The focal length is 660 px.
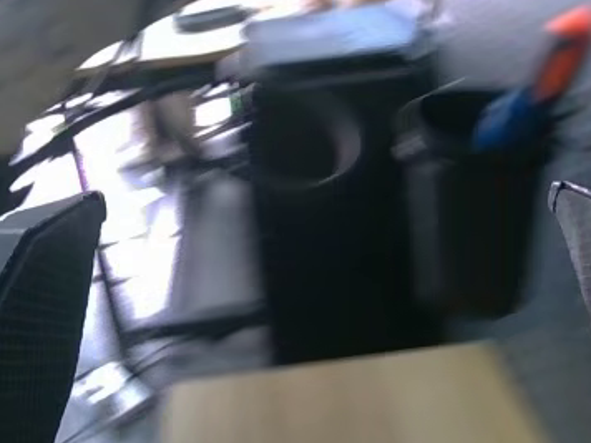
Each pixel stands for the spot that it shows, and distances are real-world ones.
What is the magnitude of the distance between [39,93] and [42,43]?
22 mm

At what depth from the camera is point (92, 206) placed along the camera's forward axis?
0.325 feet

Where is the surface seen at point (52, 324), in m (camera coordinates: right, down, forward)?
(-0.031, 0.013, 0.084)

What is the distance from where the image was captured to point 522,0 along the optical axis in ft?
1.49

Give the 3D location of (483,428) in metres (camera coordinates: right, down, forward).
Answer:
(0.141, 0.155, 0.515)

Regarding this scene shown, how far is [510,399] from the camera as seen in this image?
1.767 ft

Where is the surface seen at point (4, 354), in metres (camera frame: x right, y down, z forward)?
(-0.032, 0.015, 0.072)

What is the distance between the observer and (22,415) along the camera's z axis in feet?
0.25

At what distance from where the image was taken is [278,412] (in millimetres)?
550

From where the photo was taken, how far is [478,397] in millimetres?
545

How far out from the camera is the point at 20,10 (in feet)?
0.82

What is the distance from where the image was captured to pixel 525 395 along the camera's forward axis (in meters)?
0.52

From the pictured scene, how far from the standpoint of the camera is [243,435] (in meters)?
0.53
